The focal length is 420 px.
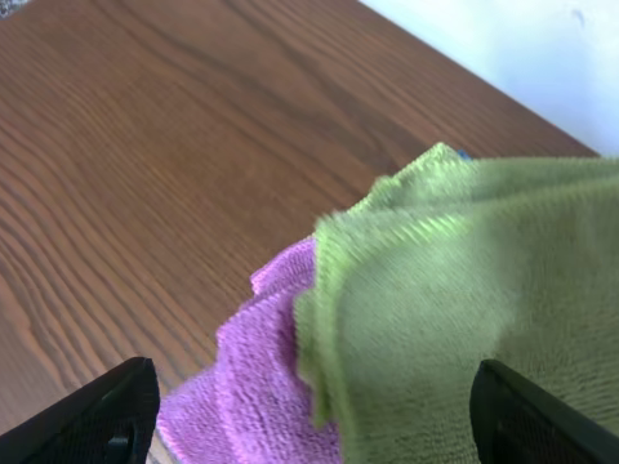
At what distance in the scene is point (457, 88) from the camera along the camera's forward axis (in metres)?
0.314

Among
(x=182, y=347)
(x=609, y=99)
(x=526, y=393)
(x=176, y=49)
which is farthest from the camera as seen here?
(x=176, y=49)

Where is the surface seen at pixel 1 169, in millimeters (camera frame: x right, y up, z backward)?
(-223, 45, -302)

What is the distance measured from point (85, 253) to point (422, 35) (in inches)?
11.68

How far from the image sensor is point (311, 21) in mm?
342

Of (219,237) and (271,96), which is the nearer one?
(219,237)

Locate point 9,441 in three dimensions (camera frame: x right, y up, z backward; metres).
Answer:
(-0.043, -0.030, -0.059)

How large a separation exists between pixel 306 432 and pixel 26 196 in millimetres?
264

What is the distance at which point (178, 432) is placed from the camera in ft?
0.497

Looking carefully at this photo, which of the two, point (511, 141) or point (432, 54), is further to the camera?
point (432, 54)

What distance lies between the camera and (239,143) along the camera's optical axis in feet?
0.985

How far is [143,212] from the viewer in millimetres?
284

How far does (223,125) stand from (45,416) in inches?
10.40

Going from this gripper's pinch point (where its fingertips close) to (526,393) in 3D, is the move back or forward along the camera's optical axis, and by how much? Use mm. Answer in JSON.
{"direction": "back", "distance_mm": 21}

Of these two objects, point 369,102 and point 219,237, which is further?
point 369,102

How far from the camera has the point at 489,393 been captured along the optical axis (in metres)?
0.086

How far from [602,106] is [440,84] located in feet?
0.356

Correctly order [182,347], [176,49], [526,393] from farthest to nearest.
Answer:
[176,49] → [182,347] → [526,393]

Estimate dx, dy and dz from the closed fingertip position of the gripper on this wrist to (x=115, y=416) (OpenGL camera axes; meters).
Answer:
(-0.036, -0.001, 0.017)

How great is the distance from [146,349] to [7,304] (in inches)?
3.87

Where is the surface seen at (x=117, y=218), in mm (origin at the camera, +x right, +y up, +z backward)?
(-130, 9, -283)

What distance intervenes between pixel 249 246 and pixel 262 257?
0.011 metres

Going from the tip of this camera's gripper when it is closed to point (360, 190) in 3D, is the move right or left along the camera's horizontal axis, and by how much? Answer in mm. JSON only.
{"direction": "right", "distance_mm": 35}

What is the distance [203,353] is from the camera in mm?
248

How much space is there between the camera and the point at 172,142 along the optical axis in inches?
11.94

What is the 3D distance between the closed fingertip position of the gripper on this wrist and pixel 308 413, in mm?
59

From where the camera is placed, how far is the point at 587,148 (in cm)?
29.0
